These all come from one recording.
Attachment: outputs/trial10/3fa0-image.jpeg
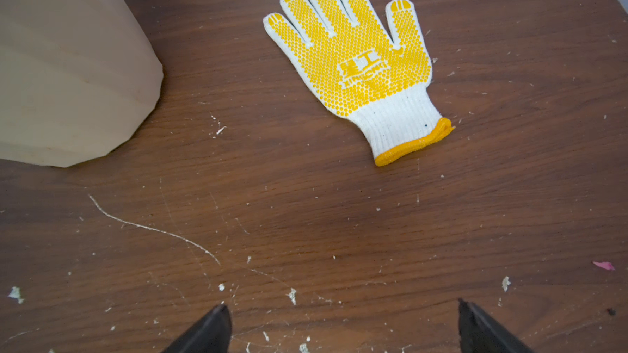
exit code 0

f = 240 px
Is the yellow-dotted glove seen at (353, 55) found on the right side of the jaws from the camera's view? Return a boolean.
True
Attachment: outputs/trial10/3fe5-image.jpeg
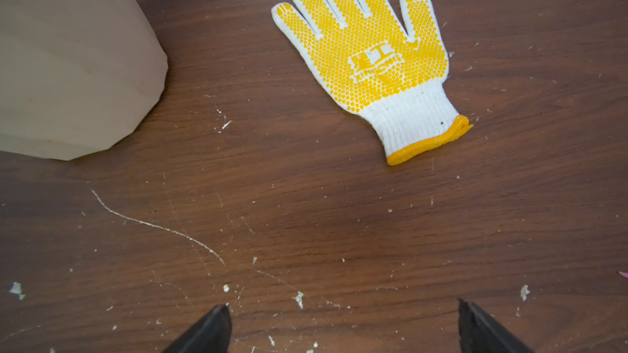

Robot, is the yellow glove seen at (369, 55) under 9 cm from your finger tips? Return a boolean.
False
